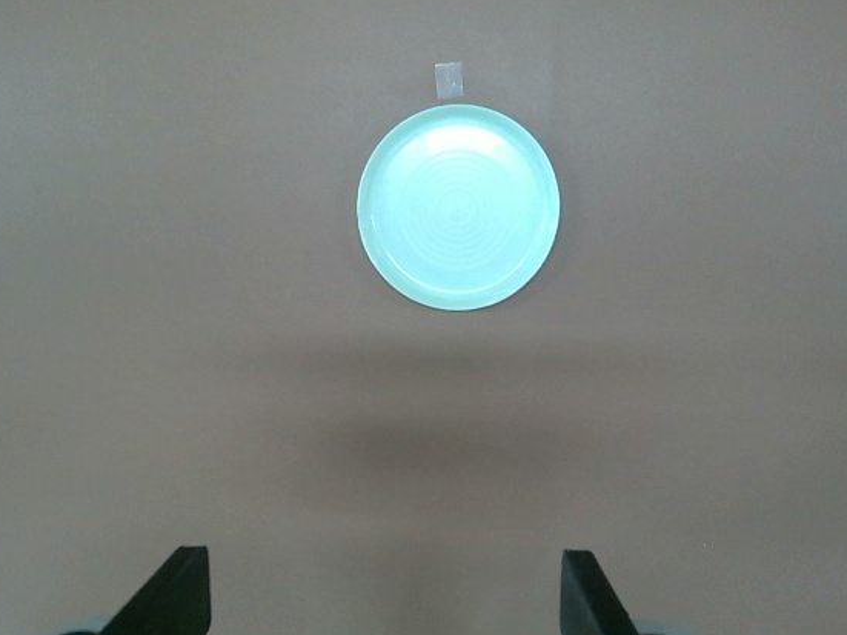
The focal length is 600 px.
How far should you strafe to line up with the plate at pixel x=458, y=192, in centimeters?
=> right 4.1 cm
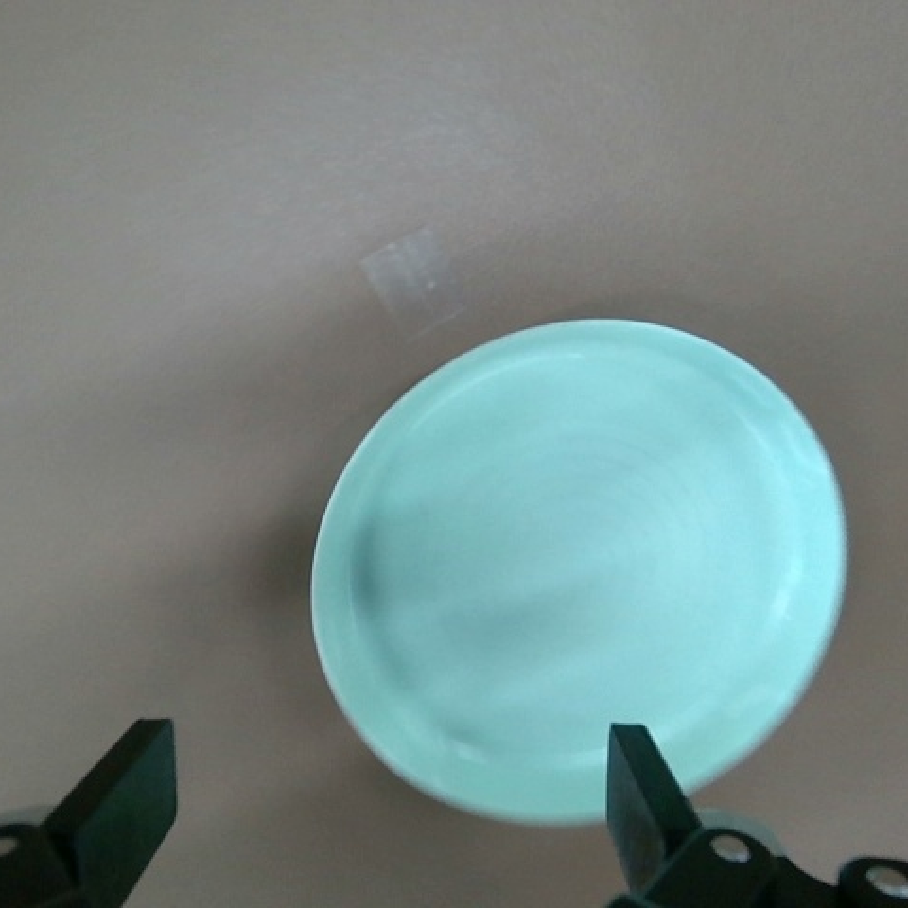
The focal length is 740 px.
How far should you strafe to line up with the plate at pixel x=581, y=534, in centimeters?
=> right 6.1 cm
